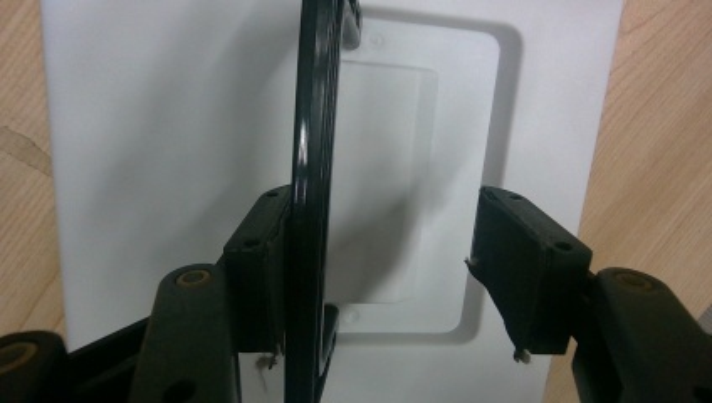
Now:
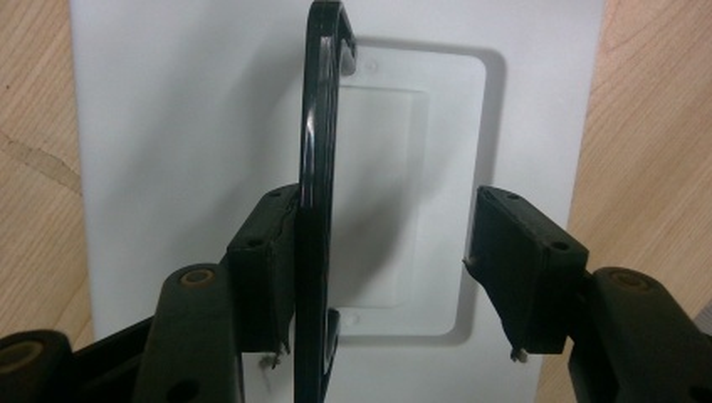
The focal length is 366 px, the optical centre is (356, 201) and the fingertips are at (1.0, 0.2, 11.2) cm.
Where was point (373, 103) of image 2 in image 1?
[378, 81]
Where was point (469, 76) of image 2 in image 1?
[482, 54]
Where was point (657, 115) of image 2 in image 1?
[671, 103]
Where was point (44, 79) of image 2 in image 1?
[11, 49]
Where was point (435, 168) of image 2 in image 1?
[444, 155]
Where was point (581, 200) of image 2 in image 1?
[593, 191]
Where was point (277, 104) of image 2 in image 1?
[268, 82]
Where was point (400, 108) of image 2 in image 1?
[407, 87]
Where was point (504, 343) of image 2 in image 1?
[508, 343]
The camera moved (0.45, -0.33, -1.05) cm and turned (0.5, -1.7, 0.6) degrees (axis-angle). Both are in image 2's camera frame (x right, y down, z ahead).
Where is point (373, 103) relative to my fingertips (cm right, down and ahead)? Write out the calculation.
Match in image 1: (378, 81)
Lens distortion: small
With the camera's turn undone = (378, 81) rotated by (-0.5, 1.7, -0.6) degrees = (388, 84)
Shift in y = 84 − 103 = -19 px
Pixels from centre = 84 − 201 = -117 px
Depth = (focal length × move down − pixels from centre × move ahead) / shift = (366 × (-0.33) − (-117) × (-1.05)) / (-19) = (-120.78 − 122.85) / (-19) = -243.63 / (-19) = 12.8 cm
Right of the camera = (x − centre x) × depth / focal length = (373 − 356) × 12.8 / 366 = 0.6 cm
Down from the camera = (y − centre y) × depth / focal length = (103 − 201) × 12.8 / 366 = -3.4 cm
Offset = (right, down, depth) − fingertips = (0.6, -3.4, 12.8) − (1.0, 0.2, 11.2) = (-0.4, -3.6, 1.6) cm
Would closing now pinch that exact spot? no
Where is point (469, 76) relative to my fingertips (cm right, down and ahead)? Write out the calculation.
Match in image 1: (482, 54)
Lens distortion: small
With the camera's turn undone = (482, 54) rotated by (-0.5, 1.7, -0.6) degrees = (492, 55)
Shift in x = 492 − 469 = 23 px
Pixels from centre = 492 − 356 = 136 px
Depth = (focal length × move right − pixels from centre × move ahead) / shift = (366 × 0.45 − 136 × (-1.05)) / 23 = (164.7 − (-142.8)) / 23 = 307.5 / 23 = 13.4 cm
Right of the camera = (x − centre x) × depth / focal length = (469 − 356) × 13.4 / 366 = 4.1 cm
Down from the camera = (y − centre y) × depth / focal length = (76 − 201) × 13.4 / 366 = -4.6 cm
Offset = (right, down, depth) − fingertips = (4.1, -4.6, 13.4) − (1.0, 0.2, 11.2) = (3.1, -4.8, 2.2) cm
Would closing now pinch that exact spot? no
